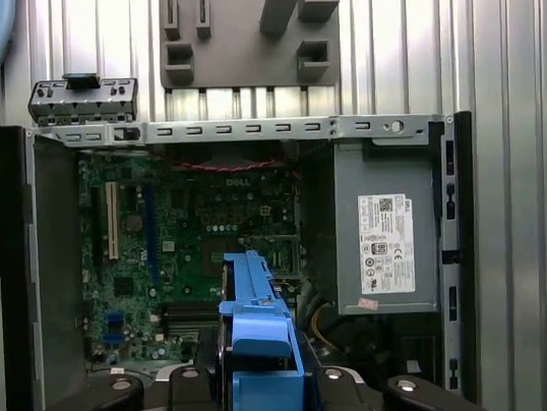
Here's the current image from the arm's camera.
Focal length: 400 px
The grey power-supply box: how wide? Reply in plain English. Measured across, the grey power-supply box comes to 3.1 inches.
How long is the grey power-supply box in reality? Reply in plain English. The physical length of the grey power-supply box comes to roughly 4.8 inches.
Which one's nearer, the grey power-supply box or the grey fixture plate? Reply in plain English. In this photo, of the grey power-supply box and the grey fixture plate, the one closer to the camera is the grey power-supply box.
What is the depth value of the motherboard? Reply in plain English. From where the picture was taken, the motherboard is about 17.9 inches away.
